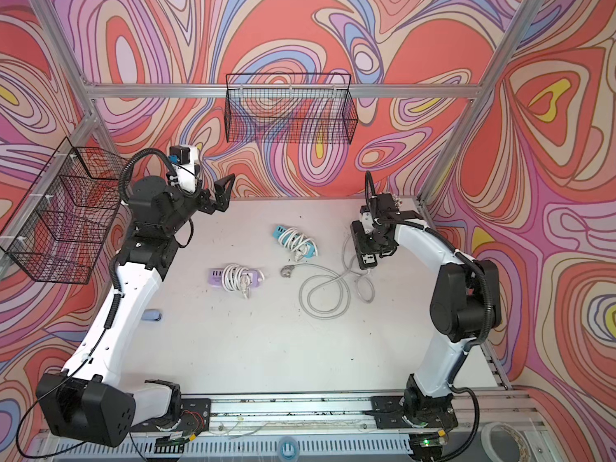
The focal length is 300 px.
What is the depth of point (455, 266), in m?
0.518
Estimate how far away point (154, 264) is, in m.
0.496
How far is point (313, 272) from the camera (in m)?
1.008
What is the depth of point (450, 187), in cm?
109.8
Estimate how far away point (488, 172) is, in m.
0.892
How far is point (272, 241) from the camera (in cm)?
107.2
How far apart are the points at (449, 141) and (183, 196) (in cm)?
95.6
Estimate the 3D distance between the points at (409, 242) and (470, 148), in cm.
58.9
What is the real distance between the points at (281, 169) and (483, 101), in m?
0.672
